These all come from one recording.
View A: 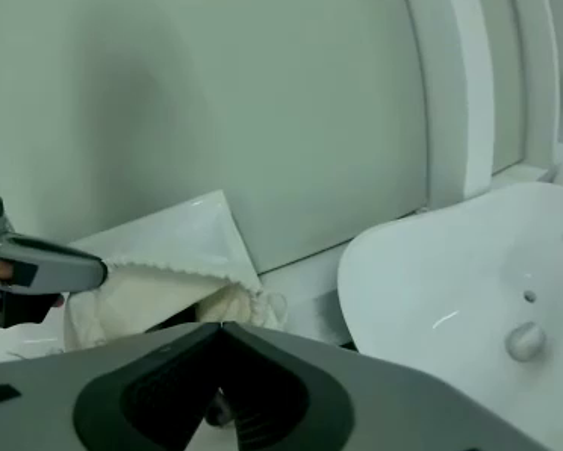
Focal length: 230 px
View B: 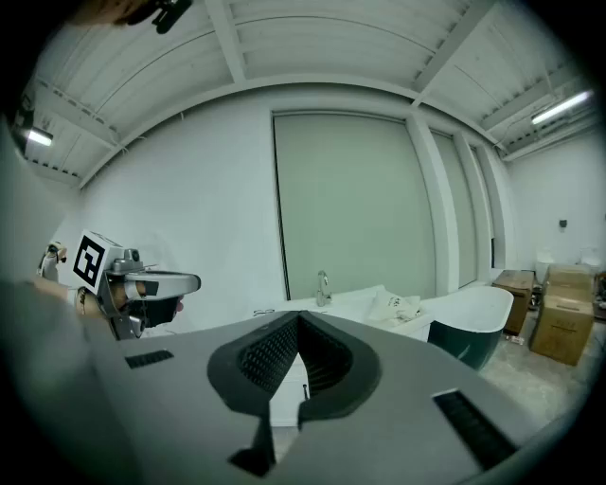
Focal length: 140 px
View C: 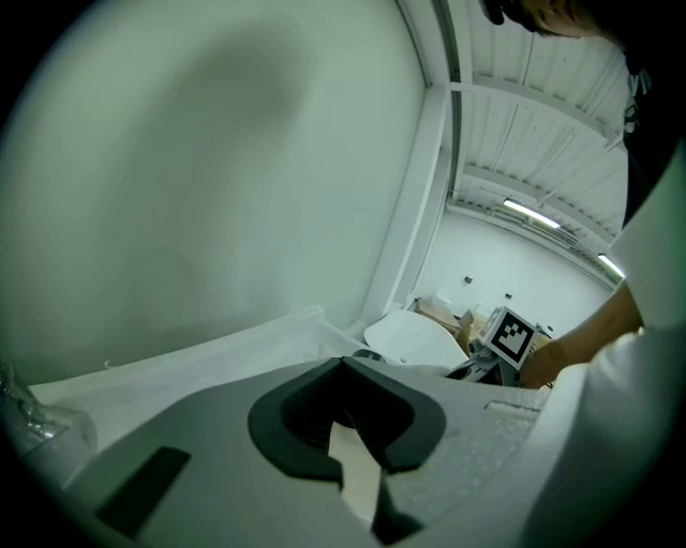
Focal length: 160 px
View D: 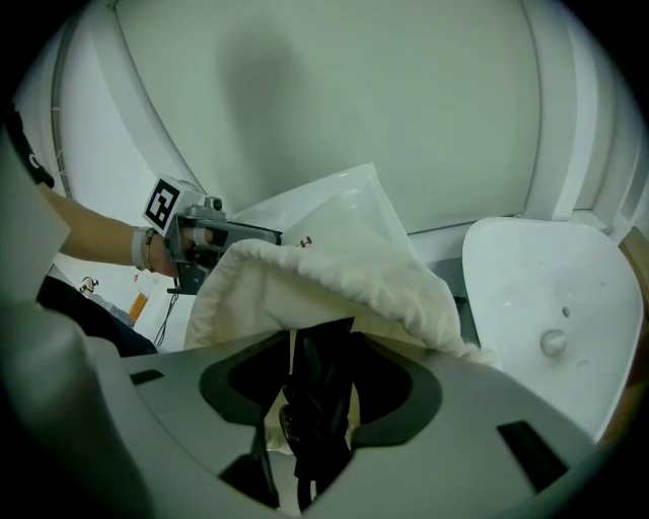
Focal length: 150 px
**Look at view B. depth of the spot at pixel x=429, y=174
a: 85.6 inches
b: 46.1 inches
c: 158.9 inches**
b

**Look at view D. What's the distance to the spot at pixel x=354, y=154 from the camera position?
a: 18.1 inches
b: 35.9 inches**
a

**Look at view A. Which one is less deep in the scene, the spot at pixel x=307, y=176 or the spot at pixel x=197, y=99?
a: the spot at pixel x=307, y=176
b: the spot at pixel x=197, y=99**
b

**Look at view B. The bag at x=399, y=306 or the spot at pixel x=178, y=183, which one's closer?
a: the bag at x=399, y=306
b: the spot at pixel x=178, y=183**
a

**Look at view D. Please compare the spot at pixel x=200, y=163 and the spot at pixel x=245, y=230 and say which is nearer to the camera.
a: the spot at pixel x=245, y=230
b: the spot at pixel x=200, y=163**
a

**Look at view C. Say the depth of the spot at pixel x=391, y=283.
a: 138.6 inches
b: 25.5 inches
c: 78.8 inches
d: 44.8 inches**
d

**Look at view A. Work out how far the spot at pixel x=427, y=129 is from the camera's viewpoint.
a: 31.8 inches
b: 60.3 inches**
a

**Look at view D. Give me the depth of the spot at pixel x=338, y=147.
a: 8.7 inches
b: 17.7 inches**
b

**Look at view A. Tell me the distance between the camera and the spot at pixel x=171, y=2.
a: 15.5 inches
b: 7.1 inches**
a

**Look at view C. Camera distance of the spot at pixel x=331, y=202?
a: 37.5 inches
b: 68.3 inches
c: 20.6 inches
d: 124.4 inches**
c

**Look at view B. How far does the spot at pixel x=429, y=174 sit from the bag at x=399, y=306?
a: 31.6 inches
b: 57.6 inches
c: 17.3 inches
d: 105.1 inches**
b

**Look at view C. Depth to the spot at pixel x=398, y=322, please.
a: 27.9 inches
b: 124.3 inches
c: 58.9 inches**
c

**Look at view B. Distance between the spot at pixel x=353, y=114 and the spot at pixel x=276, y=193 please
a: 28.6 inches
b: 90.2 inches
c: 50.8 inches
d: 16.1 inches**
c

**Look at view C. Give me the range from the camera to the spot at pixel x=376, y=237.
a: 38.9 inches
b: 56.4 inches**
a

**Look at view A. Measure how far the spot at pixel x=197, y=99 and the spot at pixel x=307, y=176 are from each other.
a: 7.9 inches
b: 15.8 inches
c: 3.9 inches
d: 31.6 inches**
b

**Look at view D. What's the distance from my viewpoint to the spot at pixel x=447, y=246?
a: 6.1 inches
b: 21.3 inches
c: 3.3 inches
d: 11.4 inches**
b

